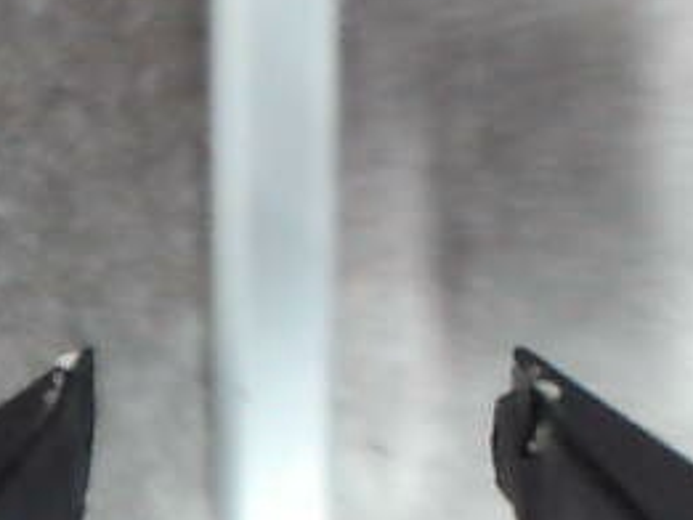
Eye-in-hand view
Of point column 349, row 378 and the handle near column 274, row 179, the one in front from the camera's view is the handle near column 274, row 179.
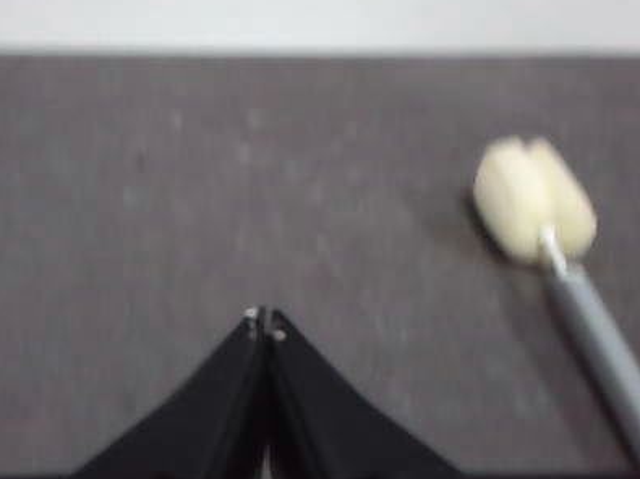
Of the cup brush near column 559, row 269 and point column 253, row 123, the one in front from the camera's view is the cup brush near column 559, row 269.
